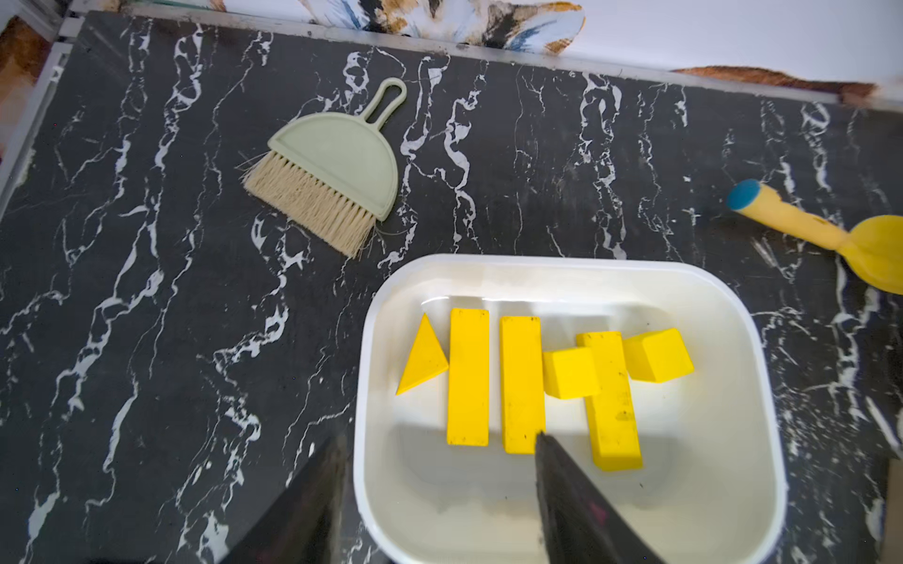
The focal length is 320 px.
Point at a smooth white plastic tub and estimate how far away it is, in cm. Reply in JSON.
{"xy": [447, 502], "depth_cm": 21.8}
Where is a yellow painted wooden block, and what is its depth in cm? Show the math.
Pixel: (518, 330)
Edge pixels: (501, 385), (543, 384)
Size in pixels = √((543 - 501)² + (385 - 384)²) = 42 px
True size ≈ 3.1 cm
Depth = focal length × true size / size in pixels = 320 × 3.1 / 42 = 23.6 cm
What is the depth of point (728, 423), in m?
0.196
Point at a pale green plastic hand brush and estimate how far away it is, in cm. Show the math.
Pixel: (324, 175)
Edge pixels: (298, 222), (393, 78)
Size in pixels = √((393 - 298)² + (222 - 78)²) = 173 px
True size ≈ 15.5 cm
Depth = focal length × true size / size in pixels = 320 × 15.5 / 173 = 28.7 cm
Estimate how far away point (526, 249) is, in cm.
26.9
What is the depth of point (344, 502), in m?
0.080
